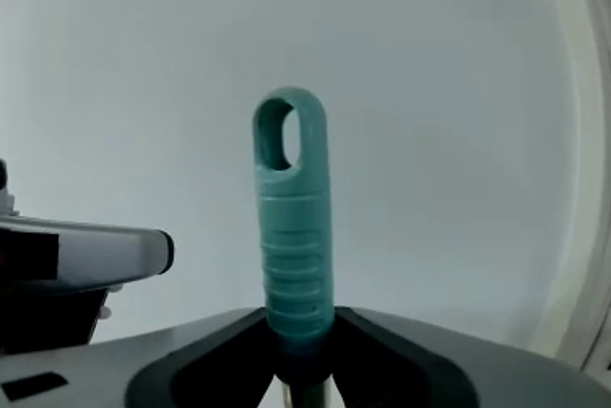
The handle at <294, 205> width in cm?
2.3 cm
